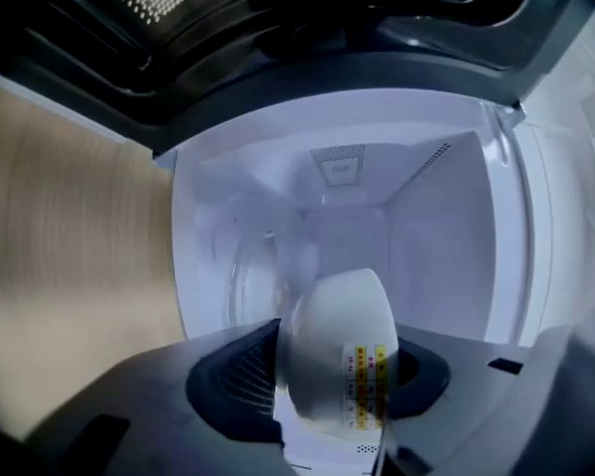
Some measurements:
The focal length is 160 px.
Is a white bowl in the frame? Write 1 for yes and 0 for no.
1
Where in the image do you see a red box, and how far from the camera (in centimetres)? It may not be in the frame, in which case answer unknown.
unknown
Is the spot at pixel 363,238 less than 70 cm from the camera? Write 1 for yes and 0 for no.
1
